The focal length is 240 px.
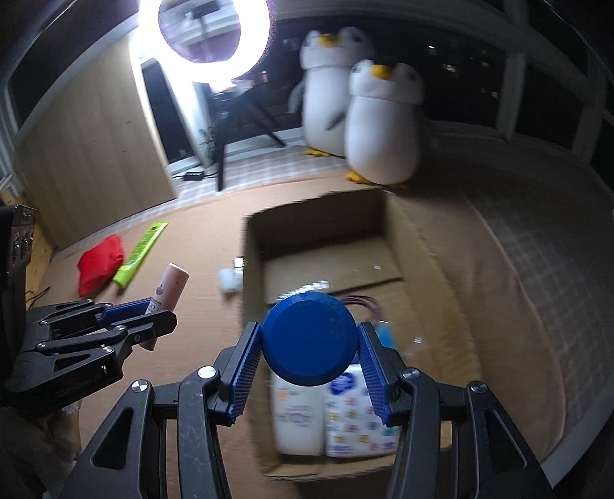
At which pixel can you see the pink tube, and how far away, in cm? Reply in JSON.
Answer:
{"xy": [170, 286], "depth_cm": 16.1}

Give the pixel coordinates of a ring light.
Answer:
(213,34)

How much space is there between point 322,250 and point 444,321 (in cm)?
16.7

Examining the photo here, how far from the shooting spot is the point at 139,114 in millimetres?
309

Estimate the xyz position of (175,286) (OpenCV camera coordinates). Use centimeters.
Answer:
(-10.4, 1.6, 16.4)

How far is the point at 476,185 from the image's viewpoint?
353 millimetres

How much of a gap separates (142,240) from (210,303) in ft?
0.747

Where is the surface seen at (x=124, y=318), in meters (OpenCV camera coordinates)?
(-0.144, 0.041, 0.142)

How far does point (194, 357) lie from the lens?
23.6 centimetres

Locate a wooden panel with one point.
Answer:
(96, 153)

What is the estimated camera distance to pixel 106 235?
1.429 feet

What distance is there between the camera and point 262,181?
428 mm

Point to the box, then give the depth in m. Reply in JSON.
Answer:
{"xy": [253, 253], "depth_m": 0.262}

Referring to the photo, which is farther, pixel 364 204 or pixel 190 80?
pixel 190 80

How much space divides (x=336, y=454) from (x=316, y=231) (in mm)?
245

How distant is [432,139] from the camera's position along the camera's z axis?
28.7cm

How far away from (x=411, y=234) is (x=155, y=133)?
19.65 inches

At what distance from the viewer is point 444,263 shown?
26.4cm

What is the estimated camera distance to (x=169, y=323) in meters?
0.155

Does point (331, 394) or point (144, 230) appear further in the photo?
point (144, 230)

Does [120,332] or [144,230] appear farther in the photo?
[144,230]
